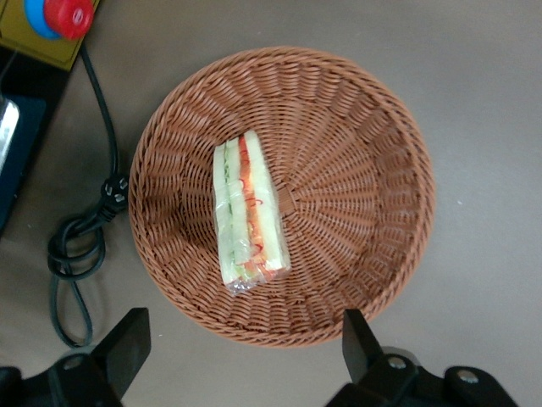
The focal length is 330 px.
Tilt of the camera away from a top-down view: 9 degrees
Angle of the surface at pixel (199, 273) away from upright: 33 degrees
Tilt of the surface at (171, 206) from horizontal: 58 degrees
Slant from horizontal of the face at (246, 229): 41 degrees
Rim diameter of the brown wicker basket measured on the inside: 27.2 cm
